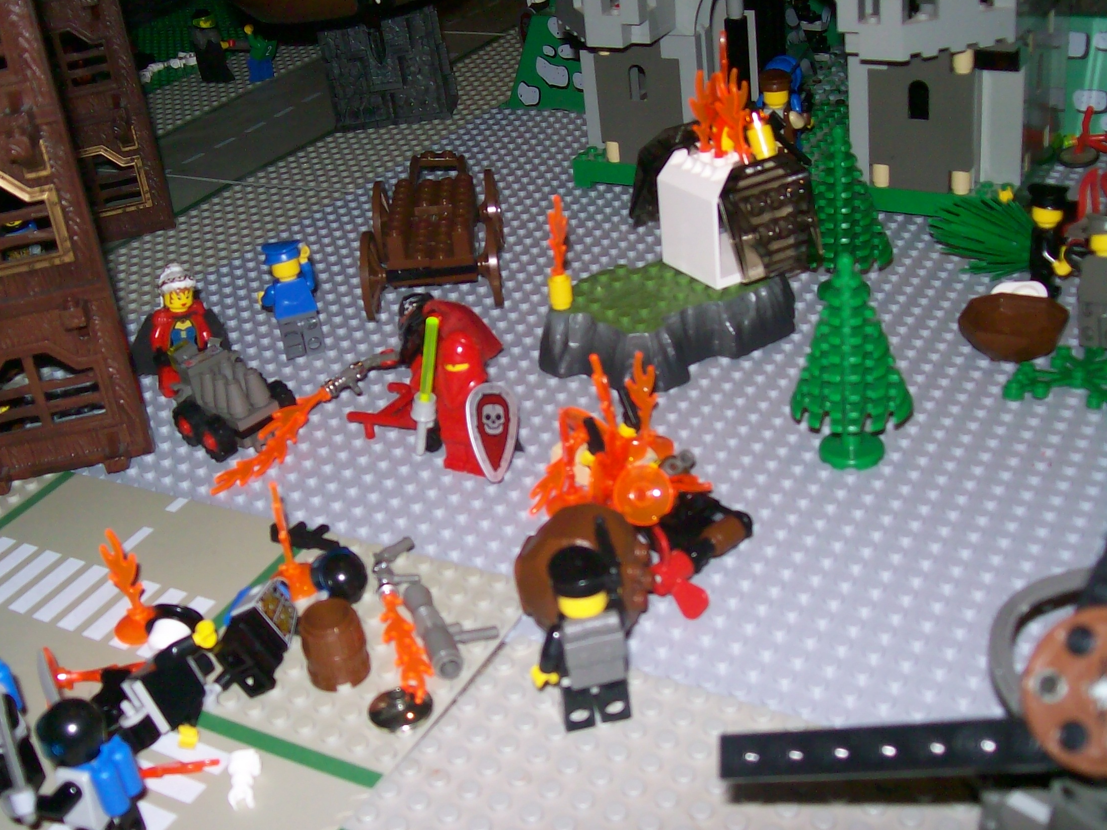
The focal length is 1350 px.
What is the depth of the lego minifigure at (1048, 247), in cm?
46.9
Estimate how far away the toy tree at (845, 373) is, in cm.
39.0
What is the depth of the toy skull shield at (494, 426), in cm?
40.4
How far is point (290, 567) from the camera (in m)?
0.35
